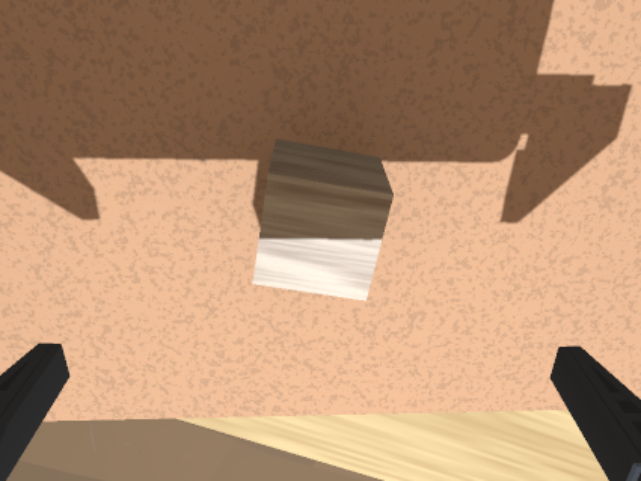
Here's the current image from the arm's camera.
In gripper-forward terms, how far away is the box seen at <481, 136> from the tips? It's 50 mm.
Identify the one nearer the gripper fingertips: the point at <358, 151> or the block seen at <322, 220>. Go with the block seen at <322, 220>.
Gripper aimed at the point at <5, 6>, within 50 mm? No
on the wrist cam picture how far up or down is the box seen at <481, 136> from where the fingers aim Move 36 mm up.
